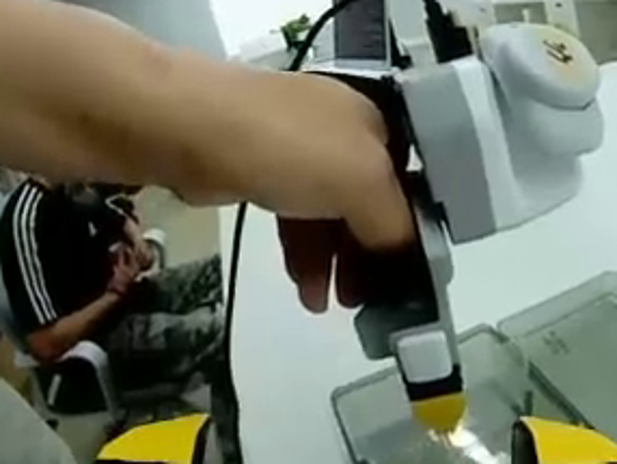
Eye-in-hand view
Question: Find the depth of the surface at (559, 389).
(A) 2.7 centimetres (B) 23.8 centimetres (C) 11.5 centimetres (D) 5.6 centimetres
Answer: B

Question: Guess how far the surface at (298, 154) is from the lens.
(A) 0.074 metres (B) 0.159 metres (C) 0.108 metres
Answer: B

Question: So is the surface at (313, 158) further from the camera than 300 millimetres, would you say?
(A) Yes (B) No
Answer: B

